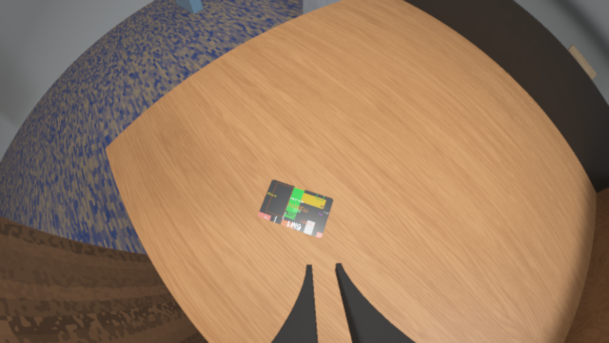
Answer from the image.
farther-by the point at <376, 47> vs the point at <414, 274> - 166 millimeters
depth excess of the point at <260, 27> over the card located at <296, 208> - 1620 millimeters
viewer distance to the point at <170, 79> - 1652 millimeters
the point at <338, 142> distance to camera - 326 millimeters
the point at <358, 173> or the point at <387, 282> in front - the point at <387, 282>
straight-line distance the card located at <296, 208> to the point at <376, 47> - 375 millimeters
